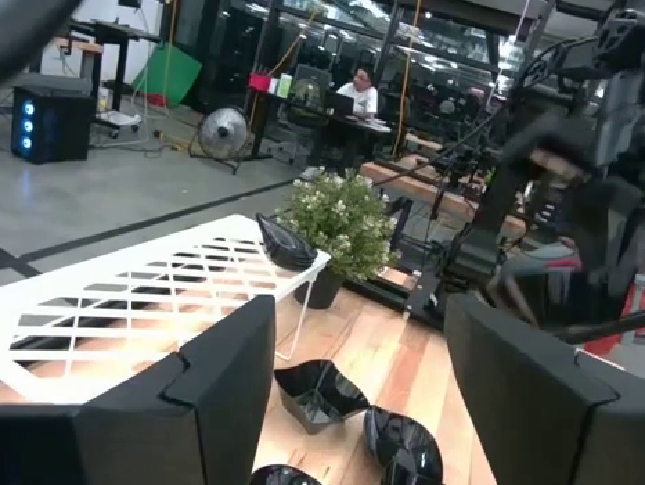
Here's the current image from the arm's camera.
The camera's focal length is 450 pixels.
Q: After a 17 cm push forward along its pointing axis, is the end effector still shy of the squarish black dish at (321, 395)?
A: Yes.
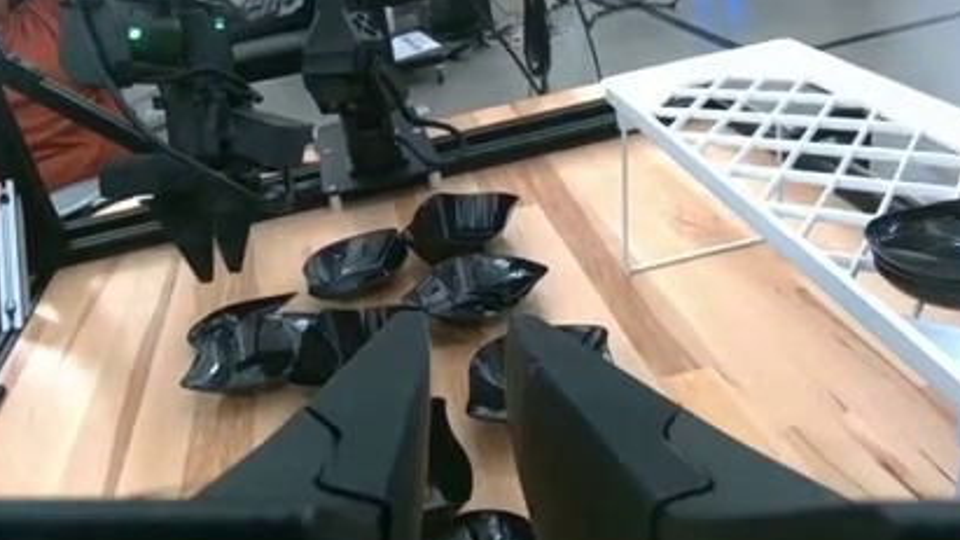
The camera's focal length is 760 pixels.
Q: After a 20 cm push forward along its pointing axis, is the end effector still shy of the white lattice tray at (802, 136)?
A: Yes.
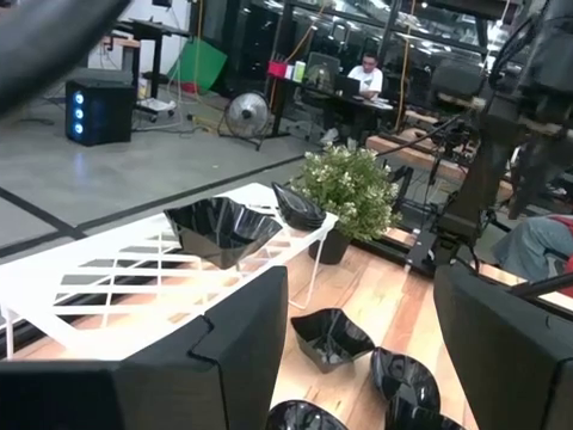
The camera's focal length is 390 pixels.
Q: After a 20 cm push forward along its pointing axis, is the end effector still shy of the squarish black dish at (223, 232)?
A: Yes.
